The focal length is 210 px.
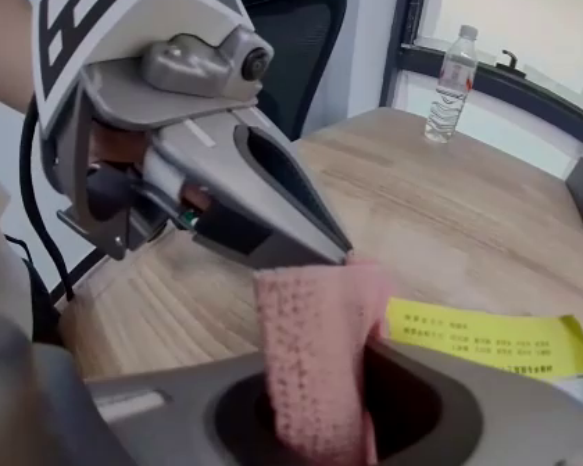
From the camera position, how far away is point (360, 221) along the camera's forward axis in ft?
0.647

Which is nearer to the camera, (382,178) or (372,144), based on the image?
(382,178)

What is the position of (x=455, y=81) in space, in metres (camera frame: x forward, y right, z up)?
(0.242, 0.266, 0.276)

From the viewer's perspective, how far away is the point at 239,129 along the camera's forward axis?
0.094 m

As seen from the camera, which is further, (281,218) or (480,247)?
(480,247)

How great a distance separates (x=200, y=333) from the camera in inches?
5.55

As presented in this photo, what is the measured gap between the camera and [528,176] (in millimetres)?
238

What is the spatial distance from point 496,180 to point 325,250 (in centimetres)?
35.1

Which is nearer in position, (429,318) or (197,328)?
(429,318)

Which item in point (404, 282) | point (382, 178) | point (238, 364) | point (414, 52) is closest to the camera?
point (238, 364)

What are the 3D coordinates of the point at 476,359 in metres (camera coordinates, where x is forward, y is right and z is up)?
(0.081, 0.105, -0.079)

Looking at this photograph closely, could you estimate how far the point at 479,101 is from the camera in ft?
1.631

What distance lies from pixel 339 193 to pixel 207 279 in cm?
15.9

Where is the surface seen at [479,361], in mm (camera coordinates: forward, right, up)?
(79, 106, -80)

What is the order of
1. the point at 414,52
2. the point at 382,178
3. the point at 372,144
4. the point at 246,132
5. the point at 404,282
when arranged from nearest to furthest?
the point at 246,132
the point at 404,282
the point at 382,178
the point at 372,144
the point at 414,52

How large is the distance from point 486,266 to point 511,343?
0.083 m

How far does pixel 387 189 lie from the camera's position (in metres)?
0.229

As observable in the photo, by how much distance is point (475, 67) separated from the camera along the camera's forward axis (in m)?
0.215

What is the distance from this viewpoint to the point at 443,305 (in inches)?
4.84

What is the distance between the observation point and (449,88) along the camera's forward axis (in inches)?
10.15

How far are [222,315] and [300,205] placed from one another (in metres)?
0.103

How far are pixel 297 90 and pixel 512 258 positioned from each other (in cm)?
47.2

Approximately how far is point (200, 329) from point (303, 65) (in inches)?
18.29
